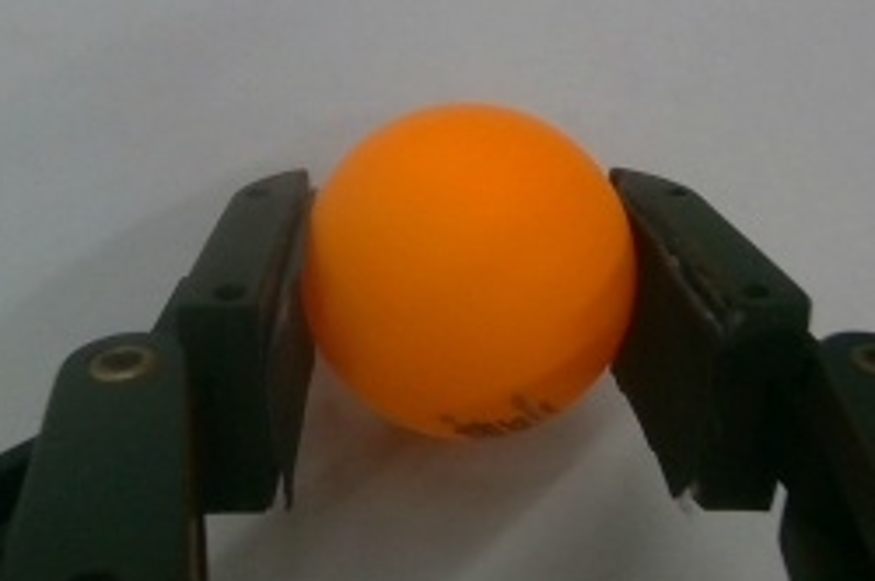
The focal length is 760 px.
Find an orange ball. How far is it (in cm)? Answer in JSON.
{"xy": [470, 267], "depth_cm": 7.5}
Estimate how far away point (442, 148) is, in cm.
8.2
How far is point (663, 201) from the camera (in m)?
0.088
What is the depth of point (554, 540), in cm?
10.6
